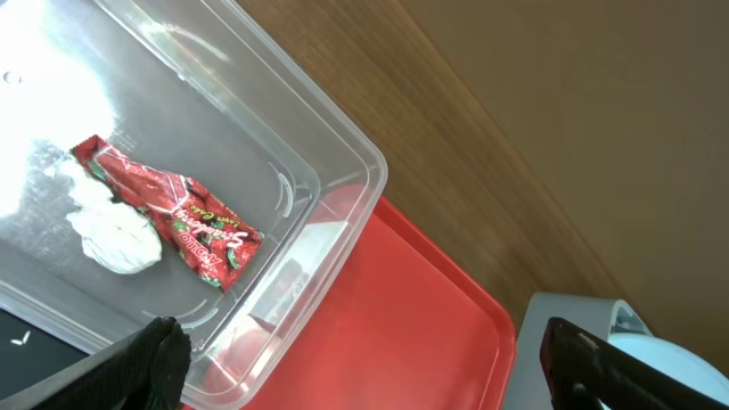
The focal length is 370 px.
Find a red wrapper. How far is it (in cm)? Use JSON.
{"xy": [213, 239], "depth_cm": 27.3}
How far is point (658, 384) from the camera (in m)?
0.06
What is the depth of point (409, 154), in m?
0.42
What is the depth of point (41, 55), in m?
0.25
